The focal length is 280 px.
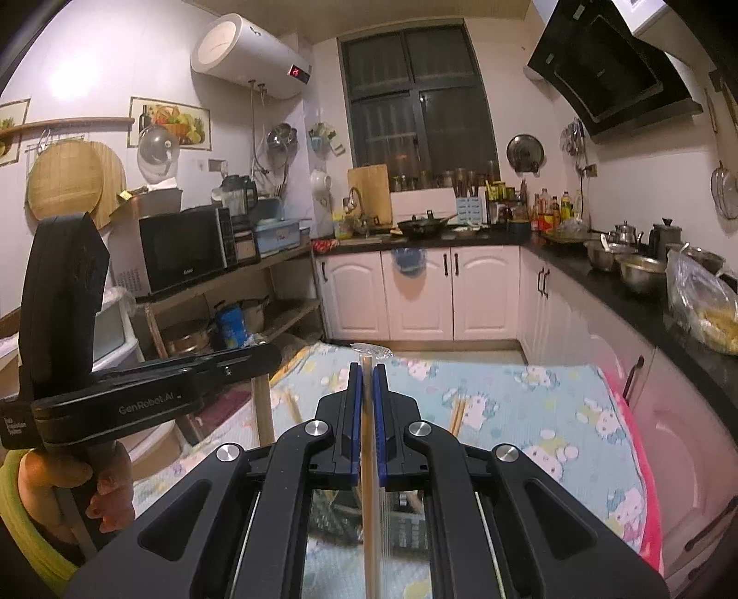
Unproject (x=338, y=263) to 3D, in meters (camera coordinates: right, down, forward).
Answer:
(-0.174, -0.245, 1.738)

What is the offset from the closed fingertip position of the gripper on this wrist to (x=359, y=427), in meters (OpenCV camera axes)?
(-0.004, 0.002, -0.048)

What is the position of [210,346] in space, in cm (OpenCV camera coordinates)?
(-59.6, 16.3, 95.2)

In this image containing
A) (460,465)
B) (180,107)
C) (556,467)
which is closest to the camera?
(460,465)

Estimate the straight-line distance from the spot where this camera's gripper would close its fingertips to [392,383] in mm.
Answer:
491

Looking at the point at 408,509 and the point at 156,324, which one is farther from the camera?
the point at 156,324

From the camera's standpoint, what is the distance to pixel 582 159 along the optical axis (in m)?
1.24

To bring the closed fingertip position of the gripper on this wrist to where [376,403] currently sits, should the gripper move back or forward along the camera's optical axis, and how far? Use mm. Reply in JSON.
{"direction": "back", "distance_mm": 36}

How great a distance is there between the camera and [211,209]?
971 mm

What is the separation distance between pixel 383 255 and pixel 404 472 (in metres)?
1.61

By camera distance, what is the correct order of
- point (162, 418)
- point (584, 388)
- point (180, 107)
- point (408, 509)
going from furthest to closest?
point (180, 107) > point (584, 388) > point (408, 509) > point (162, 418)

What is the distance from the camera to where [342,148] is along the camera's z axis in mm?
2014

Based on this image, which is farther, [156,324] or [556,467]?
[156,324]

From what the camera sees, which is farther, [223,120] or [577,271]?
[223,120]

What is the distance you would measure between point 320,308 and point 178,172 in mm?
1206

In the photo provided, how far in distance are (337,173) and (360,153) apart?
0.28 m

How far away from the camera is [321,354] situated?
73.5cm

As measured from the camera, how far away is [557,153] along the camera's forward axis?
1.50 metres

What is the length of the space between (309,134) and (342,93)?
0.52 m

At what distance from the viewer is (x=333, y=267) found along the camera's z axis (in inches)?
69.18

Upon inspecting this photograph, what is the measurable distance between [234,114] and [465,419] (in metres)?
2.00

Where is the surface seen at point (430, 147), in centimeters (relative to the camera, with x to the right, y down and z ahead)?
(49.3, -121.7, 193.6)

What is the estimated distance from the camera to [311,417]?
1.692ft

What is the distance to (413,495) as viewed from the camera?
26.8 cm

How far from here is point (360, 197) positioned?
79.64 inches

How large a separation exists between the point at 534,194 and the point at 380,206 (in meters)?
1.17

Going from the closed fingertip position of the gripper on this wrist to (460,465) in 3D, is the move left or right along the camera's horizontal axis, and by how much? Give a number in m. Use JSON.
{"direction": "right", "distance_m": 0.023}
